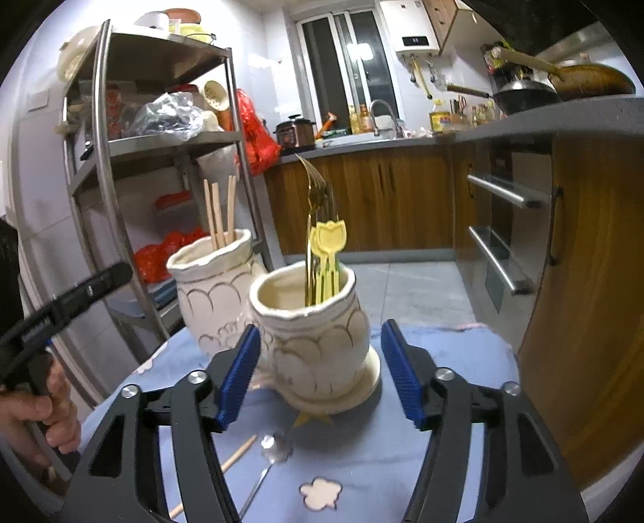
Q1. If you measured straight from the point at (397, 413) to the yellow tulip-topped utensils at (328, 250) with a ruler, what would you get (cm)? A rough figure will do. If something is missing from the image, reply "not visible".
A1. 15

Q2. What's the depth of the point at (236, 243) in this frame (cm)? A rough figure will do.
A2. 18

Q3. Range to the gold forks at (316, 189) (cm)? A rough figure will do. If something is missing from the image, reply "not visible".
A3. 21

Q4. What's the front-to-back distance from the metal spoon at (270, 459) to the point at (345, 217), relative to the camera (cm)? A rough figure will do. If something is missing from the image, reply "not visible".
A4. 141

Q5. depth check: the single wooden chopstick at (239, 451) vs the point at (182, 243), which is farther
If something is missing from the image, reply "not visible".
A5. point at (182, 243)

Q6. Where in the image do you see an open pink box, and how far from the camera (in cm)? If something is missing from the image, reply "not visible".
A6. not visible

